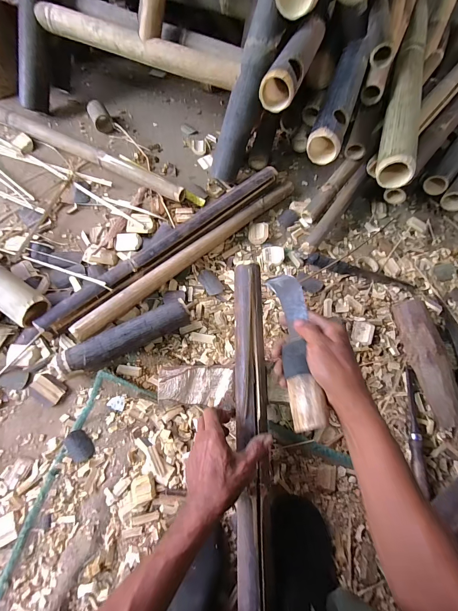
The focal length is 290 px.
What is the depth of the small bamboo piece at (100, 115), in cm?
85.0
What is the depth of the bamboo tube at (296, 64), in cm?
60.4
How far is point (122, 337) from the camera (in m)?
0.55
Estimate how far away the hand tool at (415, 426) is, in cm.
56.1
